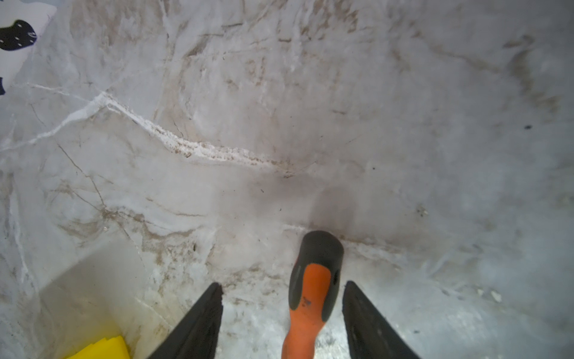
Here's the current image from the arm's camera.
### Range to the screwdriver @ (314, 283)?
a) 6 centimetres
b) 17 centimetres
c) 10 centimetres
c

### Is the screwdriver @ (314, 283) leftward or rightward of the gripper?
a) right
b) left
a

